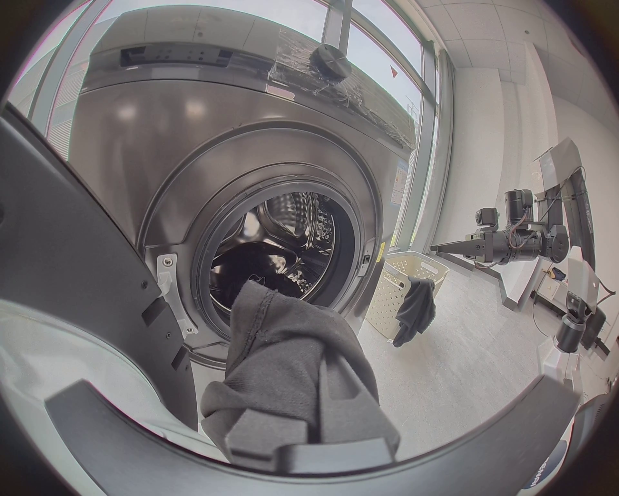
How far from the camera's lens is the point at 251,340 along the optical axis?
0.229 ft

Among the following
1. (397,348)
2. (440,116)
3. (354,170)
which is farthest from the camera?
(440,116)

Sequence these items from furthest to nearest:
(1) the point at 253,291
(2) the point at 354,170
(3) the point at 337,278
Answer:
(3) the point at 337,278 → (2) the point at 354,170 → (1) the point at 253,291

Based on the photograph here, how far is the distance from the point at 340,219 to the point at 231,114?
253mm

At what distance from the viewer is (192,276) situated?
0.584 feet

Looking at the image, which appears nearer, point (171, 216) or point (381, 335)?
point (171, 216)

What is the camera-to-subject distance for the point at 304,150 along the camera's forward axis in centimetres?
20.3

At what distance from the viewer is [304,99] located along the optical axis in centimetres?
16.4

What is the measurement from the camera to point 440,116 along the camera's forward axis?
4.368ft

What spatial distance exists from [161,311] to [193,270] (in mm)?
64

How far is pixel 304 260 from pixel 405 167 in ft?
1.489

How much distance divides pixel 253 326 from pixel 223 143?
0.175 m

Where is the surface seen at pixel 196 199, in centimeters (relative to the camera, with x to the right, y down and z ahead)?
(-12.0, -5.1, 15.5)

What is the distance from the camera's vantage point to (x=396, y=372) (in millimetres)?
533

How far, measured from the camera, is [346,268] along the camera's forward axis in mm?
376

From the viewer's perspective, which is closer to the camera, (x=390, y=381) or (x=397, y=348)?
(x=390, y=381)

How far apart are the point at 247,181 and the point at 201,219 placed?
6.7 centimetres

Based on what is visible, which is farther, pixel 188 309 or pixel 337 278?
pixel 337 278

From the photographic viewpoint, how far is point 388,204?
1.161 ft

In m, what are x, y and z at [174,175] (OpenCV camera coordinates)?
(-0.132, -0.071, 0.129)

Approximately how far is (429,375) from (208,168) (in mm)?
944

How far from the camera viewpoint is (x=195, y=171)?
14.1 cm

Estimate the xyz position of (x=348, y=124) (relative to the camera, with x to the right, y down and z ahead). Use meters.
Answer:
(0.059, -0.184, 0.212)
